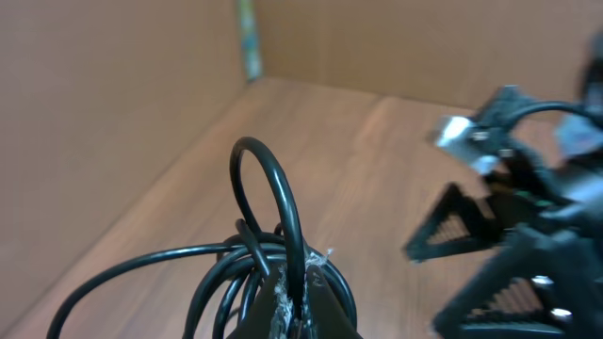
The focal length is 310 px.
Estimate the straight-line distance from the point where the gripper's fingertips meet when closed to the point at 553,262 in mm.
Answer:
141

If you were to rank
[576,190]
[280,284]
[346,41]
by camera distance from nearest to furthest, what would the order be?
[280,284], [576,190], [346,41]

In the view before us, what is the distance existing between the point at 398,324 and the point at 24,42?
0.63m

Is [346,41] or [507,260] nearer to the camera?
[507,260]

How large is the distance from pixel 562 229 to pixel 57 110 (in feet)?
1.94

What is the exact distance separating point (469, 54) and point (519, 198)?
619 millimetres

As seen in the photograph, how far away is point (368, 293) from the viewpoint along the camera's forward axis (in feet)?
1.54

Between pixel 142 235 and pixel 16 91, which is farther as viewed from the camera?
pixel 142 235

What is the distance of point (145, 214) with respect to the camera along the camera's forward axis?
1.961ft

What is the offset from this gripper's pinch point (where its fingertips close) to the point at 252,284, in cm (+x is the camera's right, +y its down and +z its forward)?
(-2.1, 1.7, 4.1)

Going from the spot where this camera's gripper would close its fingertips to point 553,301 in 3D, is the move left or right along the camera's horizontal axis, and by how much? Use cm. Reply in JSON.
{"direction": "right", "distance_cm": 13.4}

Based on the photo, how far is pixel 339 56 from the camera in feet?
2.71

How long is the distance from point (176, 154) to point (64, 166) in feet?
0.81

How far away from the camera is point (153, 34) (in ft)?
1.88

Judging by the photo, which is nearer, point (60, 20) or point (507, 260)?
point (507, 260)

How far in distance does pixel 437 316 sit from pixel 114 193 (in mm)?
587

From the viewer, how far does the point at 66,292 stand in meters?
0.49

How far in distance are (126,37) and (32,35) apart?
14.3 centimetres

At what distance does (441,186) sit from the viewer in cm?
61.1

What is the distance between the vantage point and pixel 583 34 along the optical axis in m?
0.59

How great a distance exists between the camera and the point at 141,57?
56.0cm

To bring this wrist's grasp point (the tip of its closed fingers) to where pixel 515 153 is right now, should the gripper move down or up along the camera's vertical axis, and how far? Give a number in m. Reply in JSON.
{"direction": "up", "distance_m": 0.044}

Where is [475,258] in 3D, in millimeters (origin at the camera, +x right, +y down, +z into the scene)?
(284, 146, 500)

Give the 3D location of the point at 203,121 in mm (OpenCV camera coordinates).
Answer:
(-248, -121, 771)

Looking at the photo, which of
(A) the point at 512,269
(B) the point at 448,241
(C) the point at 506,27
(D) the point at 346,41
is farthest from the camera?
(D) the point at 346,41

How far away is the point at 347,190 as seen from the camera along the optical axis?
0.62 meters

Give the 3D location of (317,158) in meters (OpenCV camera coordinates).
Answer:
(0.032, -0.026, 0.686)
